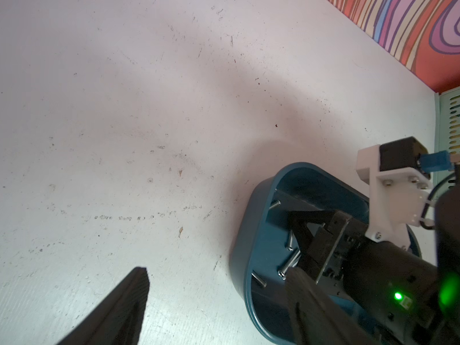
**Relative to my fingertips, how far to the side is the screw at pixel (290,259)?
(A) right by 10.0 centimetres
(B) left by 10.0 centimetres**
A

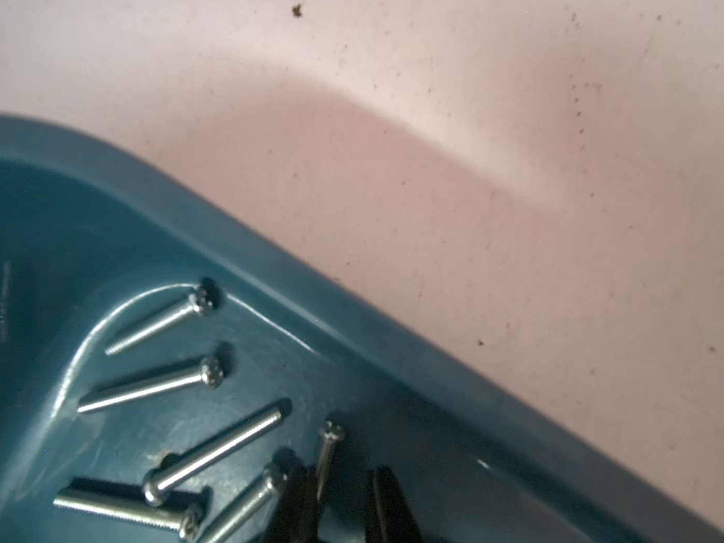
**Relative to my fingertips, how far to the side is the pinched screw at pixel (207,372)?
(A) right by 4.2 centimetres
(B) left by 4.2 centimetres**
B

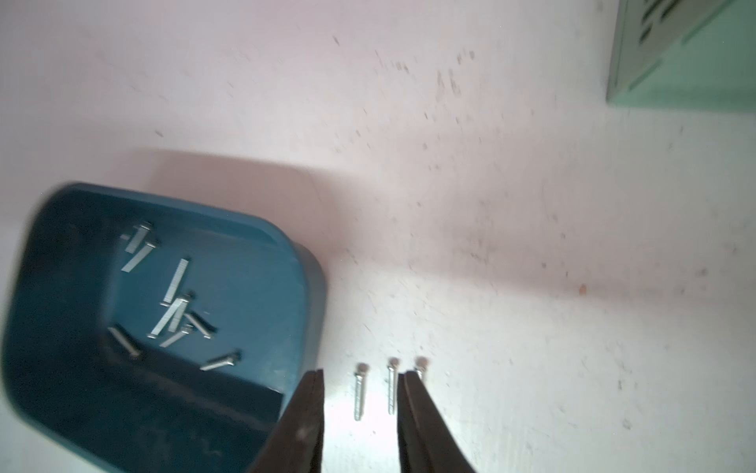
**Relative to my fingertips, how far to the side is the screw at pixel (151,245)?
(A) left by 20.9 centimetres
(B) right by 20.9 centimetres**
A

